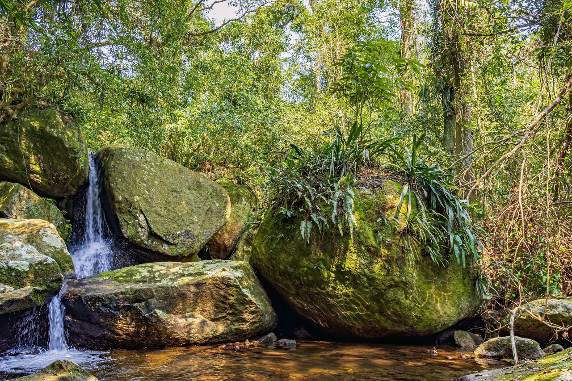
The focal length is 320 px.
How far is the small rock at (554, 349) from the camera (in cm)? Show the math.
Opposite edges: (543, 352), (561, 345)
Physical size ≈ 21.2 cm
Size in pixels = sqrt((561 - 543)^2 + (352 - 345)^2) = 19 px
Distance = focal length * physical size / size in pixels = 320 * 21.2 / 19 = 357.1 cm
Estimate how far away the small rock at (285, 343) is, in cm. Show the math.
Opposite edges: (276, 342), (296, 343)
Physical size ≈ 27.3 cm
Size in pixels = sqrt((296 - 276)^2 + (343 - 342)^2) = 20 px
Distance = focal length * physical size / size in pixels = 320 * 27.3 / 20 = 436.8 cm
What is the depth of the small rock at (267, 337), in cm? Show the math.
Opposite edges: (260, 343), (275, 335)
Physical size ≈ 23.4 cm
Size in pixels = sqrt((275 - 260)^2 + (343 - 335)^2) = 17 px
Distance = focal length * physical size / size in pixels = 320 * 23.4 / 17 = 440.5 cm
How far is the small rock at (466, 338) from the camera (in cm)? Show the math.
Opposite edges: (454, 341), (474, 341)
Physical size ≈ 26.9 cm
Size in pixels = 474 - 454 = 20 px
Distance = focal length * physical size / size in pixels = 320 * 26.9 / 20 = 430.4 cm
